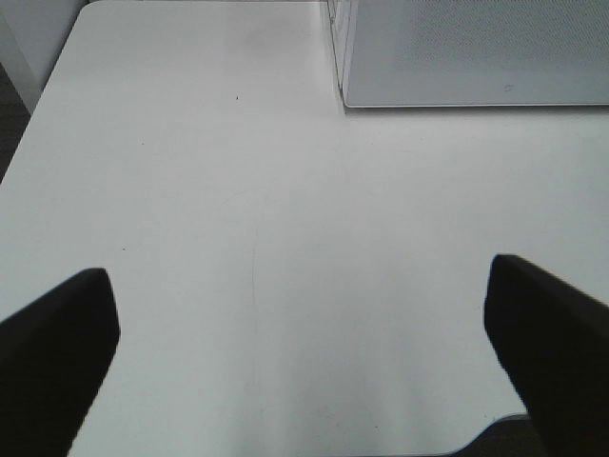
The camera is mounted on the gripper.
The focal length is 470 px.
Operator: i need the depth for pixel (226, 120)
(Unit: cm) Return JSON.
Robot: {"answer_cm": 54.4}
Operator: Pixel (572, 330) closer than pixel (125, 28)? Return JSON.
Robot: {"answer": true}
Operator: Need depth of pixel (374, 307) from the camera. (Unit: cm) Return JSON.
Robot: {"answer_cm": 39.7}
Operator: Give me the depth of pixel (543, 407). (Unit: cm) Return JSON.
Robot: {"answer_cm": 10.1}
Operator: What is the distance between the camera and pixel (325, 246)? (Unit: cm) Return JSON.
Robot: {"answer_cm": 43.5}
